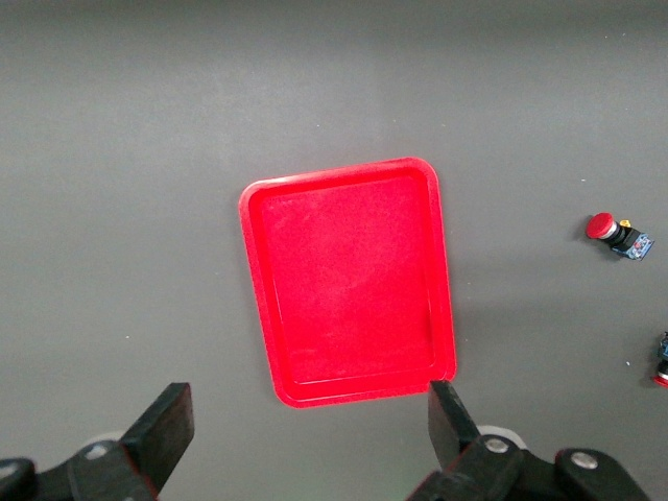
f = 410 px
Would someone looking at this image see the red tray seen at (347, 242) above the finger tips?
Yes.
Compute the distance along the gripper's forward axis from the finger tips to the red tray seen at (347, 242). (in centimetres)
Estimated 41.5 cm.
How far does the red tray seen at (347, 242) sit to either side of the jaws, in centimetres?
Something like 2.3 cm right.
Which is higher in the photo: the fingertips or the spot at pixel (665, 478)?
In the photo, the fingertips appear higher than the spot at pixel (665, 478).
